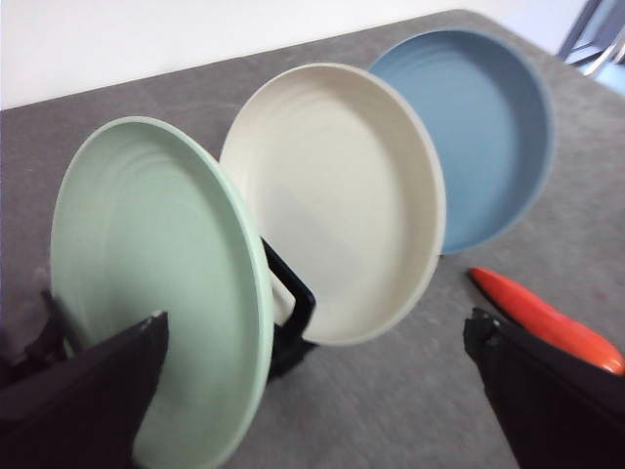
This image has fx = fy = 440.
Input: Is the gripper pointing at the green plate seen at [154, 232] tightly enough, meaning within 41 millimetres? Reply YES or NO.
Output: NO.
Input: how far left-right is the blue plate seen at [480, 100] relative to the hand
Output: My estimate is 144 millimetres to the right.
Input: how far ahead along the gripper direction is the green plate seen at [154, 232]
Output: 137 millimetres along the approach axis.
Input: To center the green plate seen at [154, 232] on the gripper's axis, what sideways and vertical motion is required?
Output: Move the gripper 99 millimetres to the left and 20 millimetres down.
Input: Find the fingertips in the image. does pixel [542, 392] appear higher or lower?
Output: Pixel [542, 392] is lower in the image.
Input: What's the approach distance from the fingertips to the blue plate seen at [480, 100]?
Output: Approx. 300 millimetres.
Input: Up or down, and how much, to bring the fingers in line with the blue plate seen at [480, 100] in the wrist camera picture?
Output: Shift 46 millimetres up to line up.
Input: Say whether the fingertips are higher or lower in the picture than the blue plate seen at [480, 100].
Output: In the picture, the fingertips appear lower than the blue plate seen at [480, 100].
